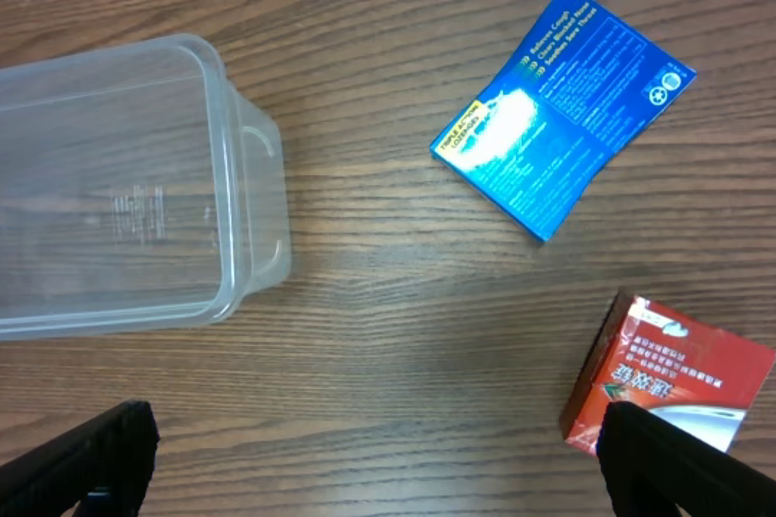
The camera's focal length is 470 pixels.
### From the camera's view, if the gripper moved a little rightward, would the space between it and the blue packet near [587, 84] get smaller or larger?
A. larger B. smaller
B

### Looking through the wrist camera, on which side of the gripper would you find the blue packet near [587, 84]: right or left?
A. right B. left
A

